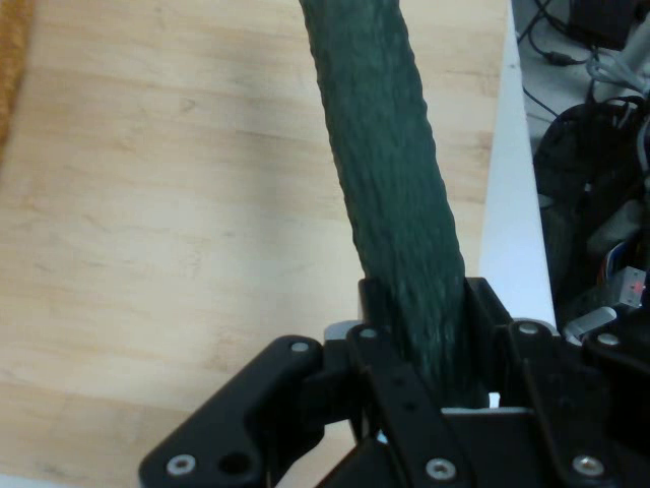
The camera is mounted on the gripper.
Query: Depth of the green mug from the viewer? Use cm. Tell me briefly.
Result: No green mug in view, so I can't say.
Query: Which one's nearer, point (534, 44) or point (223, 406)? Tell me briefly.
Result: Between point (223, 406) and point (534, 44), the nearer to the camera turns out to be point (223, 406).
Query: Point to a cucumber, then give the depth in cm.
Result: (391, 182), 19.2 centimetres
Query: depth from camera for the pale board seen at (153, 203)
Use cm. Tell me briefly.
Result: The range from the camera to the pale board seen at (153, 203) is 36.6 centimetres.
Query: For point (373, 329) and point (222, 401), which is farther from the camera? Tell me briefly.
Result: Out of point (373, 329) and point (222, 401), the one further from the camera is point (373, 329).
